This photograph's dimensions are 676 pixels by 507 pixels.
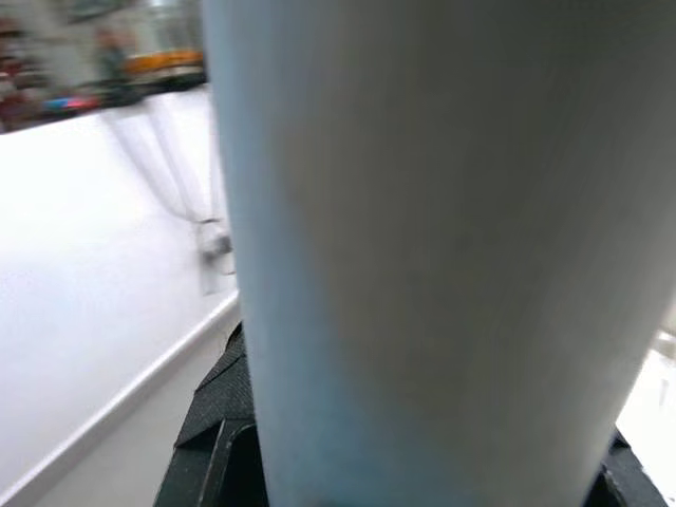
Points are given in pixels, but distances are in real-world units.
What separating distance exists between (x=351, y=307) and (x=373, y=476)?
2.7cm

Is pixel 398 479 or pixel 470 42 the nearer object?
pixel 470 42

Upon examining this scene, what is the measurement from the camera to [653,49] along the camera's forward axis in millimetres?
38

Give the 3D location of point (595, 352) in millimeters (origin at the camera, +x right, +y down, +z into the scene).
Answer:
(31, 13, 50)

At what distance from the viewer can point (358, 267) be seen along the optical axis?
0.154ft

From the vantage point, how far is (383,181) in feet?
0.140

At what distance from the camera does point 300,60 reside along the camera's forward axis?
0.042 meters

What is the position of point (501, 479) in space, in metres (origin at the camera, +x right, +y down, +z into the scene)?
(0.022, 0.031, 0.057)

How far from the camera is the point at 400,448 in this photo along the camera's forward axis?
0.055m

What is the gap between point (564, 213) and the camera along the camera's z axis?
4.2cm

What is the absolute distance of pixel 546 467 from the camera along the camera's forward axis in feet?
0.188

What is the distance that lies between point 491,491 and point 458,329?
0.028 meters

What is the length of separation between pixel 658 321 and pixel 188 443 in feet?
0.219

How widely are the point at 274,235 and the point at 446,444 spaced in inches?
1.37

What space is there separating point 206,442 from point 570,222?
5.7 cm

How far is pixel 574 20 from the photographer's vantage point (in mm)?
36

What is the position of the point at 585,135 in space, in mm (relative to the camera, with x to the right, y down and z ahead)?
(23, -10, 39)

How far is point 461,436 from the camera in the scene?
54mm
